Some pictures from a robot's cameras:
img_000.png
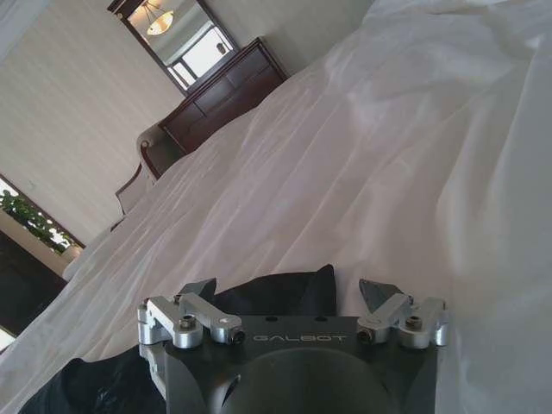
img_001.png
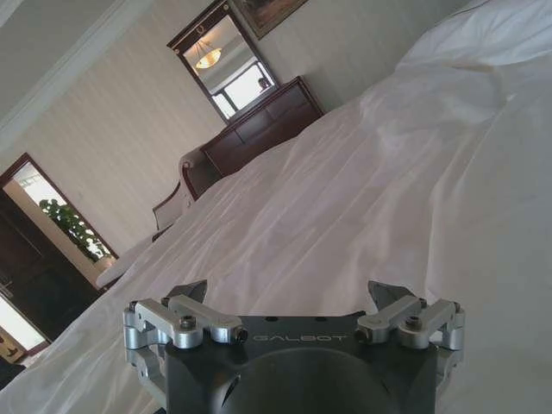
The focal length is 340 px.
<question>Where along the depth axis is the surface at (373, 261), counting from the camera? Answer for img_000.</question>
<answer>~0.2 m</answer>
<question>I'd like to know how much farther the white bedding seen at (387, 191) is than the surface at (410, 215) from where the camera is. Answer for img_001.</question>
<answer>~0.1 m</answer>
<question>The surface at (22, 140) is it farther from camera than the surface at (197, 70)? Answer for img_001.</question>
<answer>yes</answer>
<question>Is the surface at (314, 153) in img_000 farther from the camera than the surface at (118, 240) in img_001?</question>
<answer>no</answer>
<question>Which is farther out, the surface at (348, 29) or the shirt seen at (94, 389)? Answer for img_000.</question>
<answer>the surface at (348, 29)</answer>
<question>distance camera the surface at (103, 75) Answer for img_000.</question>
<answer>~3.3 m</answer>
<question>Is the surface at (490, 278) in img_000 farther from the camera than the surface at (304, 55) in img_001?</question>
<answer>no</answer>
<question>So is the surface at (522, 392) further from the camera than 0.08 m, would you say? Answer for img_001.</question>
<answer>yes</answer>
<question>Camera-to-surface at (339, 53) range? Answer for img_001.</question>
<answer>~3.2 m</answer>
